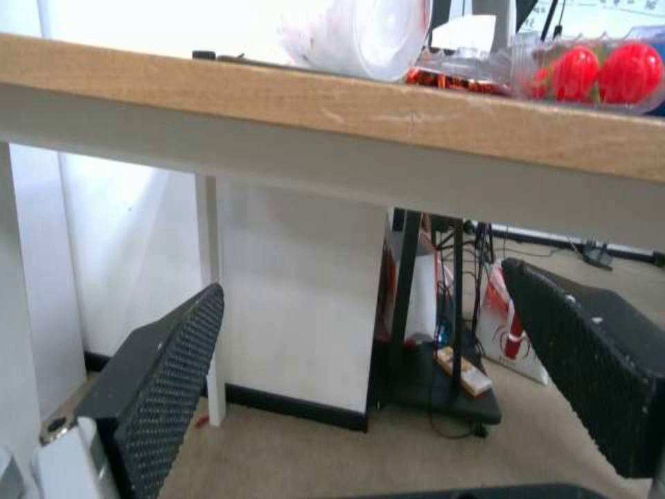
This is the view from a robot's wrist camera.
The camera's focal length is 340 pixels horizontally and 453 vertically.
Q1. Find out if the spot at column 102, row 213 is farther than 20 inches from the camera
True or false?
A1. True.

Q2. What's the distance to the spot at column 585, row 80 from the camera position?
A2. Maybe 0.210 meters.

